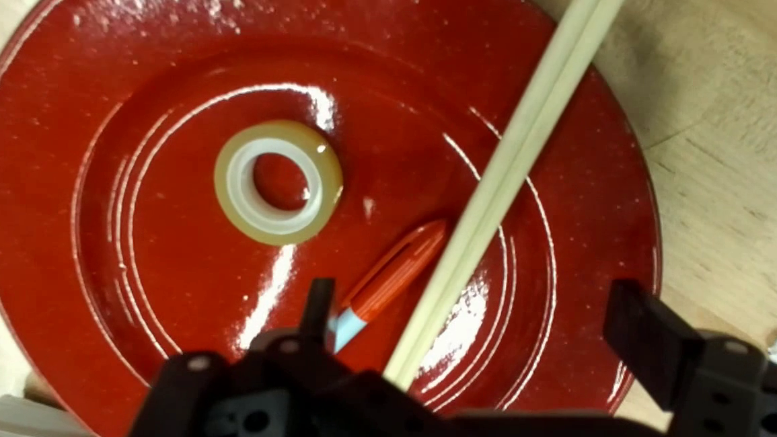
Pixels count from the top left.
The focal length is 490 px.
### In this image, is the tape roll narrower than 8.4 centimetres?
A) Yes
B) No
A)

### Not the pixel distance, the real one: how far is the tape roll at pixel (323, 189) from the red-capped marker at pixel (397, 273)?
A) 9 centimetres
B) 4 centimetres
B)

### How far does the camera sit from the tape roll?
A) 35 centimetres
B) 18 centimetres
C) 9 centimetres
B)

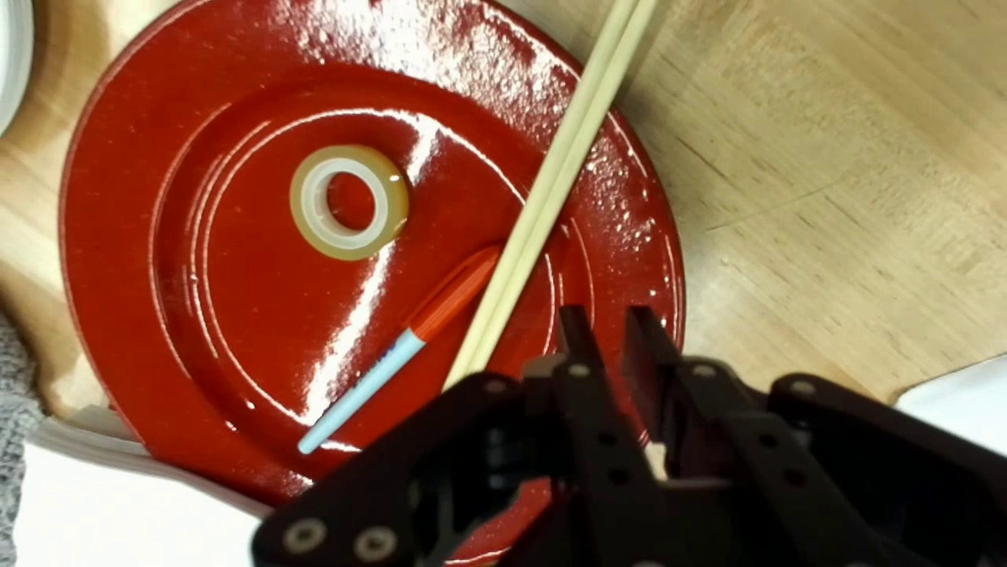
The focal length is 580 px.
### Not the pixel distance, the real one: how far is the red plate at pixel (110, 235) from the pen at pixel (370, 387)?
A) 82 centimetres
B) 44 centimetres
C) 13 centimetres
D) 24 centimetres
C)

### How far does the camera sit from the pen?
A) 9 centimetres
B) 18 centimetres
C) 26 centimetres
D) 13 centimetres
C)

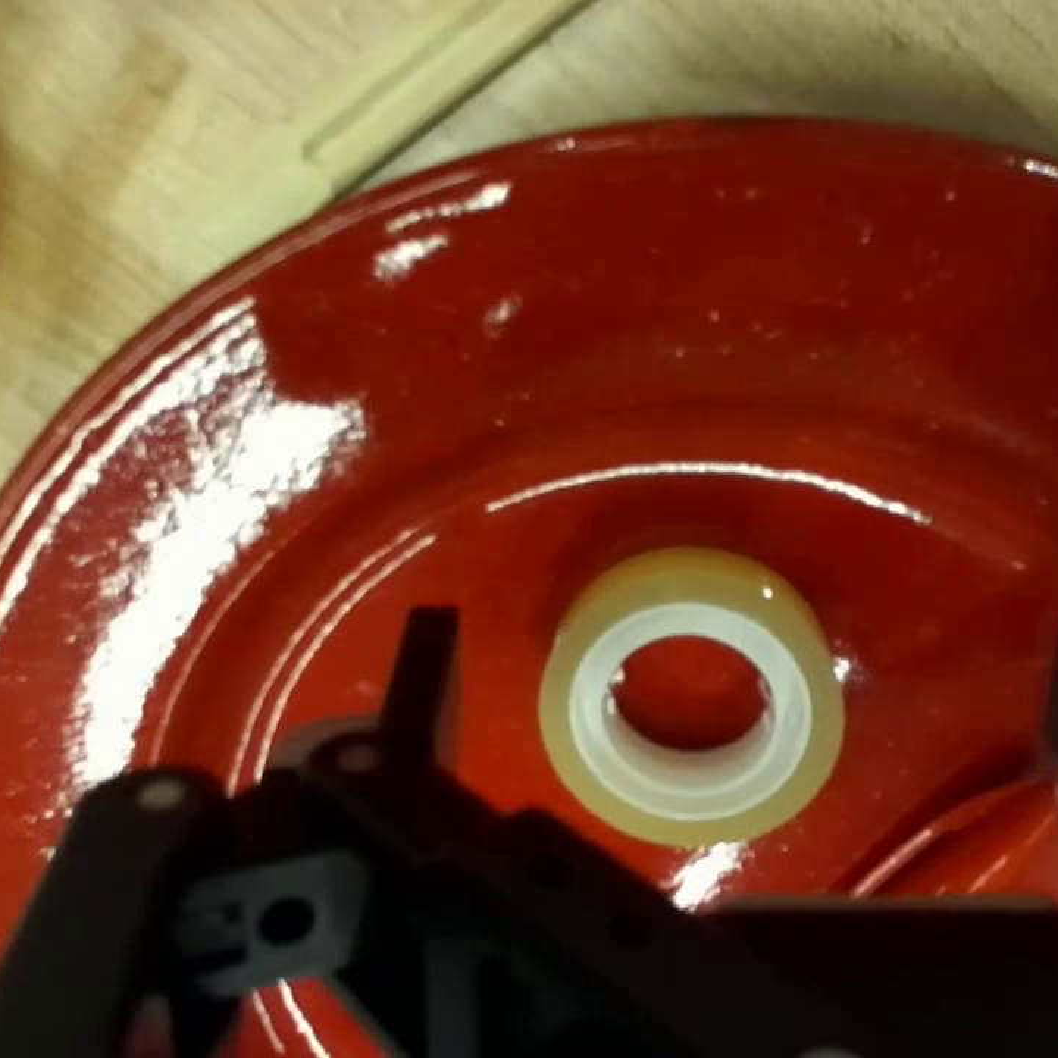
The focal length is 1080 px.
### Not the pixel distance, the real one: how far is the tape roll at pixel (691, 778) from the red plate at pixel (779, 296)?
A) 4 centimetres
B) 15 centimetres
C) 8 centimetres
C)

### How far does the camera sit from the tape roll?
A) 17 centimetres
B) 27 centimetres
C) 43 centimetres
A)

